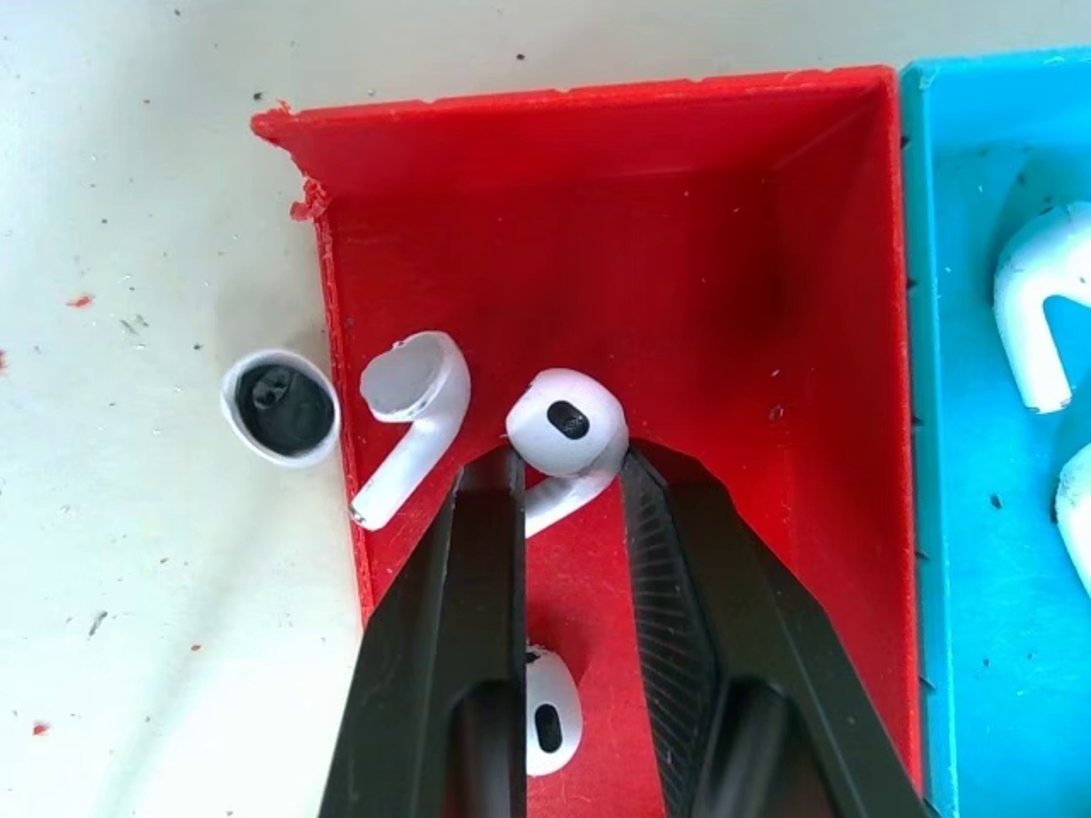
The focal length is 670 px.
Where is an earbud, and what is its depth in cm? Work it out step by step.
Position in the image: (415, 384)
Edges: (406, 498), (420, 333)
Apparent size = √((420 − 406)² + (498 − 333)²) = 166 px
Real size ≈ 2.6 cm
Depth = focal length × real size ÷ apparent size = 670 × 2.6 ÷ 166 = 10.5 cm
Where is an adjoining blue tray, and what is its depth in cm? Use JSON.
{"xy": [998, 145], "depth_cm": 11.9}
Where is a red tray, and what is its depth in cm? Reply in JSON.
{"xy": [687, 242], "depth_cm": 11.7}
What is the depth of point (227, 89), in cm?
11.7
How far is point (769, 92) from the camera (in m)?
0.084
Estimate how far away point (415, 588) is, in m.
0.068
